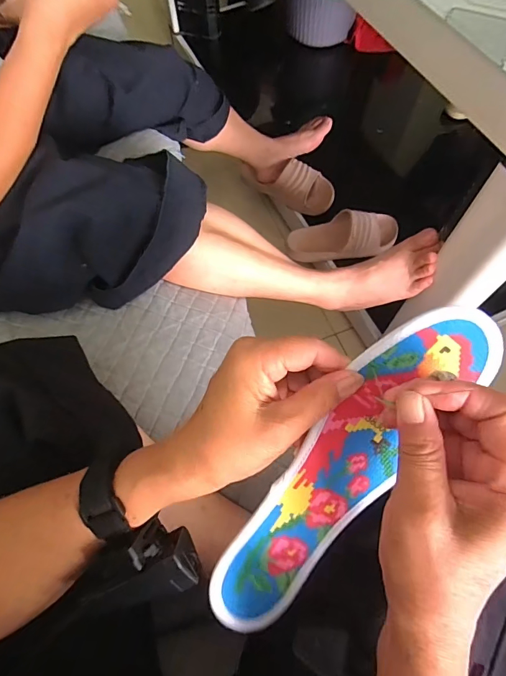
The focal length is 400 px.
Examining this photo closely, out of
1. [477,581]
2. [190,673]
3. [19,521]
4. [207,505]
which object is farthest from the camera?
[190,673]

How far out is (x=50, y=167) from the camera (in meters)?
0.403

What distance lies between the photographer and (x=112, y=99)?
1.965 ft

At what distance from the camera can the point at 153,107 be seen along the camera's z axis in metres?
0.640

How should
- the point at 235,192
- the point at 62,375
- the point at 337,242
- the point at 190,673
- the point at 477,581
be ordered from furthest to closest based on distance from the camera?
1. the point at 235,192
2. the point at 337,242
3. the point at 190,673
4. the point at 62,375
5. the point at 477,581

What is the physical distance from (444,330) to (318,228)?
29.57 inches

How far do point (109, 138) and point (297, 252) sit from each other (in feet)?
1.460

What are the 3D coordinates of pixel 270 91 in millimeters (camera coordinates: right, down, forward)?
(63, -907, 1487)

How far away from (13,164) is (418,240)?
20.12 inches

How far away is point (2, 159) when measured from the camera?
1.331 ft

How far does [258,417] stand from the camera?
224 millimetres

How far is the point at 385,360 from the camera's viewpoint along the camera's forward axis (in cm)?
23.8

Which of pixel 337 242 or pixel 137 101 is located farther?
pixel 337 242

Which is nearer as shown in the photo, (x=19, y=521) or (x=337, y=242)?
(x=19, y=521)

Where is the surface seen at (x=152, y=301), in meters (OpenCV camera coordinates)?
(-0.122, -0.044, 0.492)

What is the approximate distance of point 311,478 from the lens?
0.258m

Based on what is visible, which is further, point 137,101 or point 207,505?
point 137,101

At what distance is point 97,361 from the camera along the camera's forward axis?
0.456 meters

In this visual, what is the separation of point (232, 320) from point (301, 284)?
0.134m

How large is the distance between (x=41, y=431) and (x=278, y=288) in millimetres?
358

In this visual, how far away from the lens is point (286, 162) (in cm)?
95.8

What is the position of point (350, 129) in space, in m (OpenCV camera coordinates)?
(0.354, -0.754, 1.458)

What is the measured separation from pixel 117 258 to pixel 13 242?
99mm
